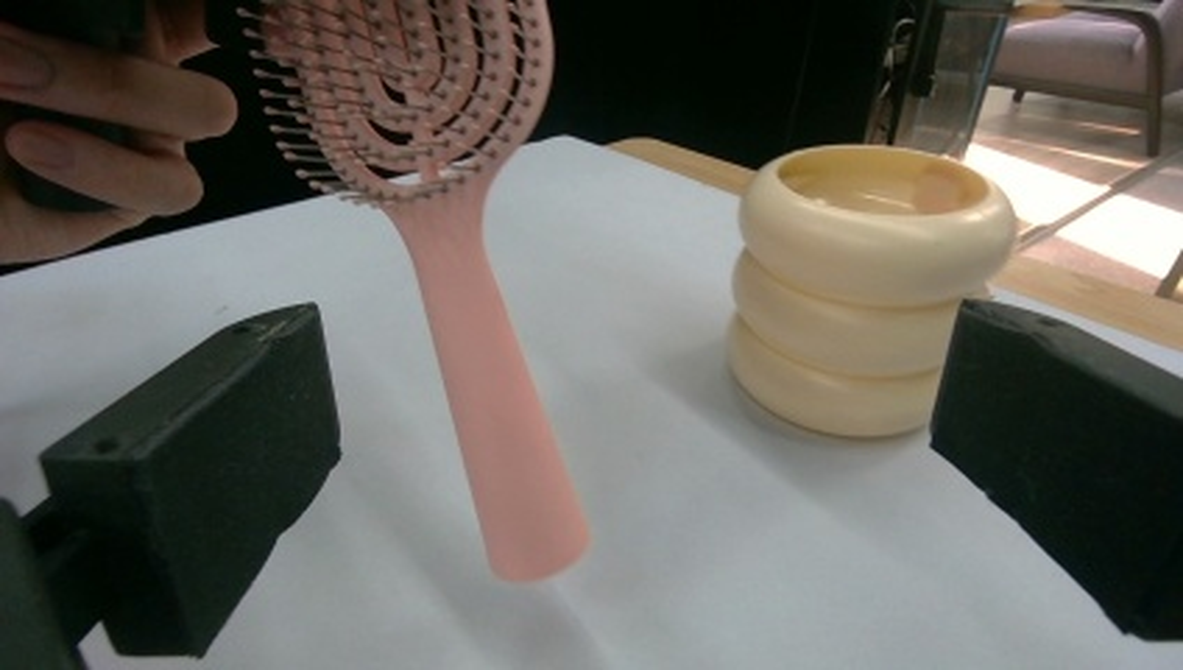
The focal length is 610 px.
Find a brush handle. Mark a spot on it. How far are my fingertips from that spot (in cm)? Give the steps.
Where the fingertips would meet: at (638, 369), depth ≈ 11.2 cm
Brush handle: at (520, 481), depth ≈ 16.8 cm
Forward = object depth − fingertip depth = 16.8 − 11.2 = 5.6 cm
Right of the fingertips ≈ -2.8 cm
Down from the fingertips ≈ 3.4 cm
Distance = √(forward² + right² + down²) = √(5.6² + (-2.8)² + 3.4²) = 7.1 cm
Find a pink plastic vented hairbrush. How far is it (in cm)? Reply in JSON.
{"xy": [408, 82], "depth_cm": 14.4}
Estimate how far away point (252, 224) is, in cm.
47.8
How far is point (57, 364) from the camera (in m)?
0.329
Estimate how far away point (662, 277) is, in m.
0.383
